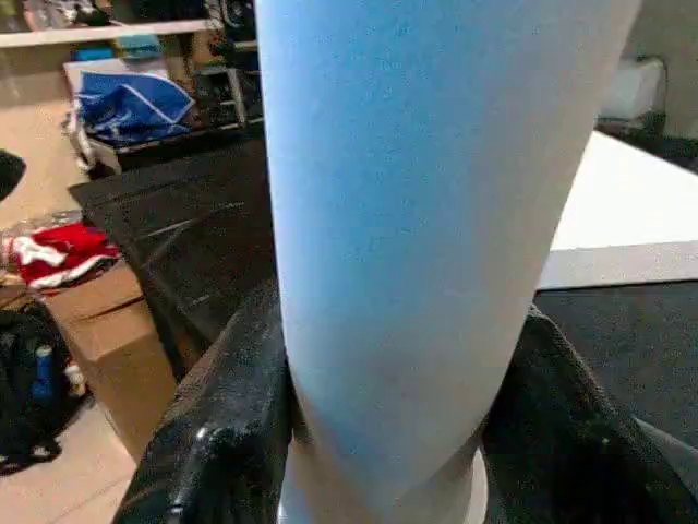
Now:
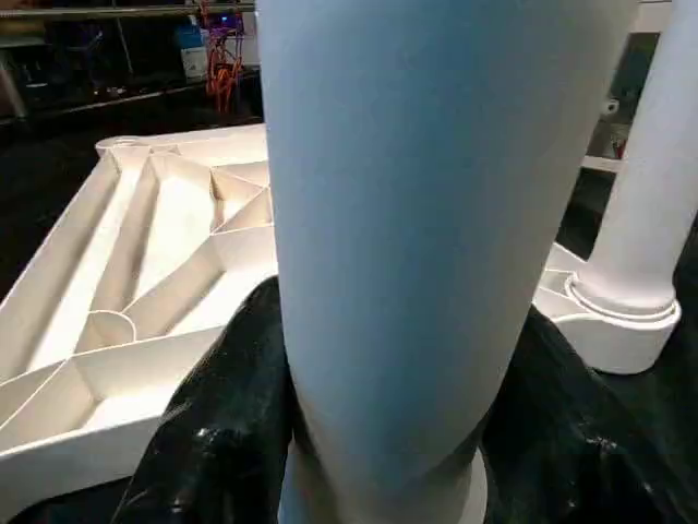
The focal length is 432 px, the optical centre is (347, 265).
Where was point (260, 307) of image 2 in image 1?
on the gripper
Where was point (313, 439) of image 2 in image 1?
on the gripper
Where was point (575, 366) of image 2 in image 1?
on the gripper
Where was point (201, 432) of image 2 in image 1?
on the gripper
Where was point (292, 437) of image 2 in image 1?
on the gripper
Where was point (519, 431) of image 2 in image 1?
on the gripper
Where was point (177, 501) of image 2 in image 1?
on the gripper
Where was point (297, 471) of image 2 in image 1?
on the gripper
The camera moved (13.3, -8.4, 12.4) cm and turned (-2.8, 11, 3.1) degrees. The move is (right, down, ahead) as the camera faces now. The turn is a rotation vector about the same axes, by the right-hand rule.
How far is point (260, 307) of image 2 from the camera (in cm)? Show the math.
In image 1: it moves with the camera, so can't triangulate
Estimated depth ~ 7.7 cm
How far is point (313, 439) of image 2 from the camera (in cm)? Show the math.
In image 1: it moves with the camera, so can't triangulate
Estimated depth ~ 7.2 cm
